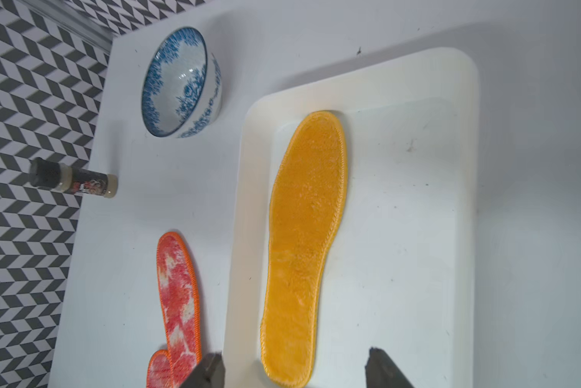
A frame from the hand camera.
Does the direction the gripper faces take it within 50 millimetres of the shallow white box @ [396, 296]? No
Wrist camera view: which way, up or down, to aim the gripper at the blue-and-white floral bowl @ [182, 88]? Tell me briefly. Go up to aim at the blue-and-white floral bowl.
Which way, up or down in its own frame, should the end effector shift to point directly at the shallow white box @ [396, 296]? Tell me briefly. Move the gripper down.
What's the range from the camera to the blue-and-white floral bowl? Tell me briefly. It's roughly 354 millimetres from the lens.
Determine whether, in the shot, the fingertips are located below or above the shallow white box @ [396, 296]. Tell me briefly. The fingertips appear below the shallow white box @ [396, 296] in the shot.
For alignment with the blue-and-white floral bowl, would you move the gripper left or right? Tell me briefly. Left for the blue-and-white floral bowl.
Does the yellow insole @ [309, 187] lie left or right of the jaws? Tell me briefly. Right, that's it.
